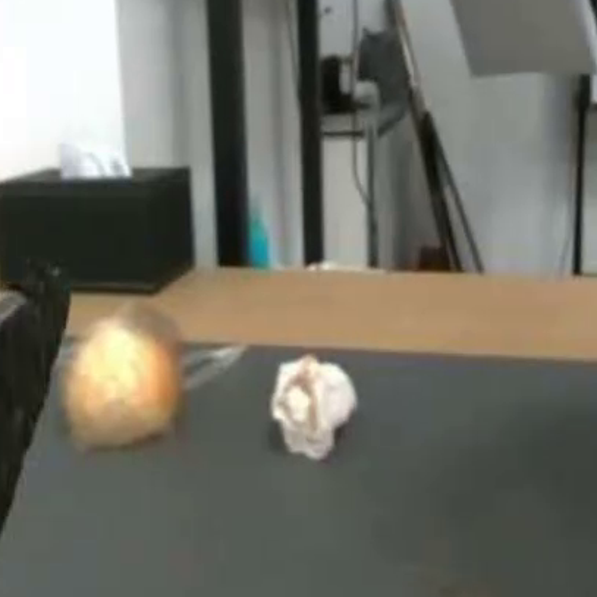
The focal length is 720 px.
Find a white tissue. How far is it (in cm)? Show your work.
Pixel: (316, 398)
Edge pixels: (273, 394), (346, 420)
Apparent size = sqrt((346 - 273)^2 + (420 - 394)^2) = 77 px
True size: about 5.1 cm
Depth = focal length * true size / apparent size = 720 * 5.1 / 77 = 47.7 cm
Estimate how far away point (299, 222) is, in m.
1.640
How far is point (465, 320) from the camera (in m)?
0.673
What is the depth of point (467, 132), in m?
3.052
